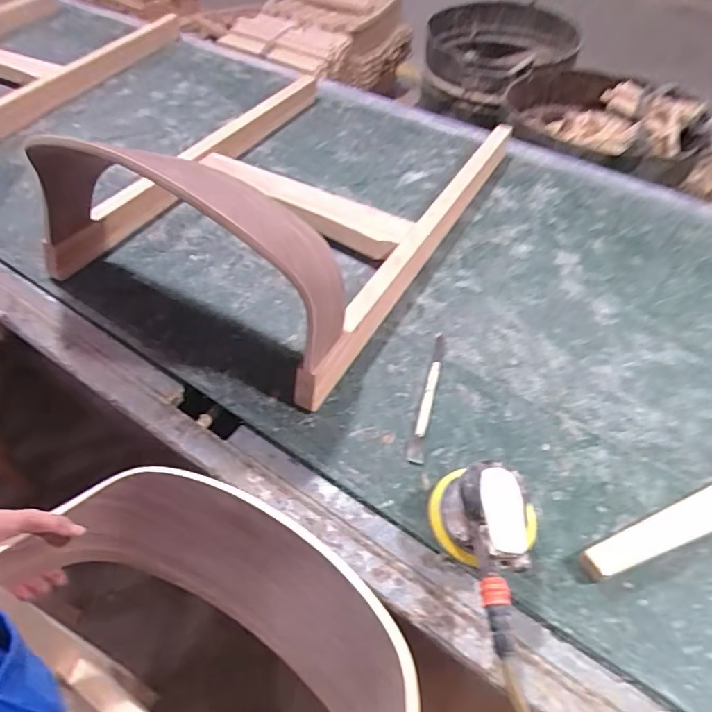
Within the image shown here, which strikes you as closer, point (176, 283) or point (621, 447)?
point (621, 447)

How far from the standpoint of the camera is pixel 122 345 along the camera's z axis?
764mm

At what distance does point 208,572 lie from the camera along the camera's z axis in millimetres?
641

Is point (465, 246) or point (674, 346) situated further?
point (465, 246)

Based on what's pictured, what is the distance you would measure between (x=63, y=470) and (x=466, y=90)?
171.4cm

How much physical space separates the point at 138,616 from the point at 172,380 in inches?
28.05

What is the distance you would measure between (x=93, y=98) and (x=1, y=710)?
4.335ft

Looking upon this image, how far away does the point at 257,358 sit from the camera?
737 millimetres

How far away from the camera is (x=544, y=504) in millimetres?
618

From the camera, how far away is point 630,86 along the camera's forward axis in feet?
5.600

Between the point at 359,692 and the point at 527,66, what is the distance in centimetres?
181.7

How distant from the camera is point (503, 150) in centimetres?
103.9

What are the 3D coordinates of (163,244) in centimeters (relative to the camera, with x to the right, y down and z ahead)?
(-33.0, -19.1, 90.8)

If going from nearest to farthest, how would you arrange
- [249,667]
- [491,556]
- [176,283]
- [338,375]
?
1. [491,556]
2. [338,375]
3. [176,283]
4. [249,667]

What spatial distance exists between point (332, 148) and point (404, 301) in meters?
0.439

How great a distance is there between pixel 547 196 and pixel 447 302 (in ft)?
1.165

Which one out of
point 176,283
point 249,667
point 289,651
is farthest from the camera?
point 249,667

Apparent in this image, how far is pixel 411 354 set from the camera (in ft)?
2.470

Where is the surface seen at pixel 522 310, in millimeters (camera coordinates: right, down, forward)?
(252, -69, 801)

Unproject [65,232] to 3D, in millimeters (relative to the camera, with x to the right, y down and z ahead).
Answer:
(-493, -209, 897)

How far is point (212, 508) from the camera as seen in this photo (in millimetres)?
621

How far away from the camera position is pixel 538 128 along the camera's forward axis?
1760 millimetres

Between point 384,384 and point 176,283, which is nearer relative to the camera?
point 384,384
